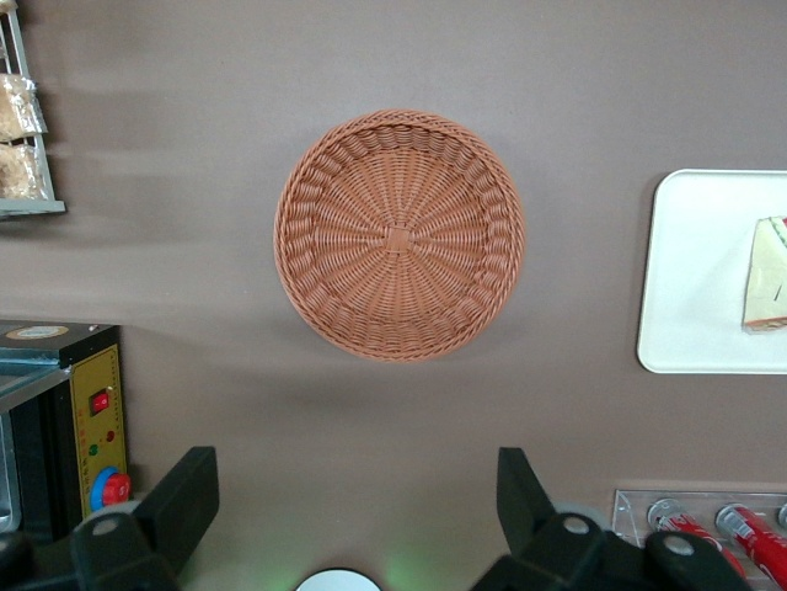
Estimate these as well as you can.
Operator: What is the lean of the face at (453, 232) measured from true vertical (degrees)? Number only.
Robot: 89
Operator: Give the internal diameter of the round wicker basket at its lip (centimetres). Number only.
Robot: 27.8
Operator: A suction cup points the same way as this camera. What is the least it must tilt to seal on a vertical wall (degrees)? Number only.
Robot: 80
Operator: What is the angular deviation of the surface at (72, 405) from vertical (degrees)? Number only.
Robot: 7
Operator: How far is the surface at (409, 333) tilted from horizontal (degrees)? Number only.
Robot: 45
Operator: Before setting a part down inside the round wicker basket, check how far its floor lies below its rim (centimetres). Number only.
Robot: 4.6
